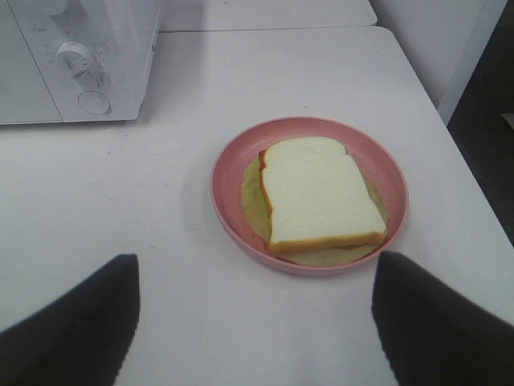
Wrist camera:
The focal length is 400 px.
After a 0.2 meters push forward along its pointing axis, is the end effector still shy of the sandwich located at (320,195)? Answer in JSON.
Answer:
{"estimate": true}
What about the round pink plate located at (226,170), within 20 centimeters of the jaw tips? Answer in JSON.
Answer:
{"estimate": false}
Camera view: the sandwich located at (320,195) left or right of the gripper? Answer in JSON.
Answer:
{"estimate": "right"}
